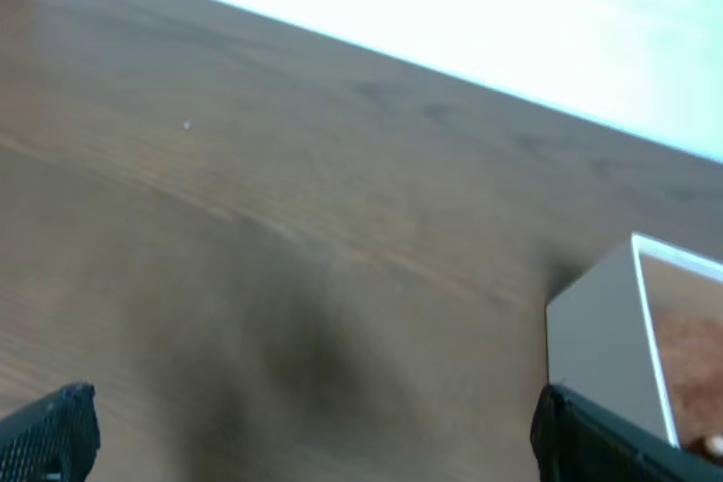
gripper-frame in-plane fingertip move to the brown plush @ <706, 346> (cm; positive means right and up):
[+25, -11]
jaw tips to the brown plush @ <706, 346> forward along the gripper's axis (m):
0.16
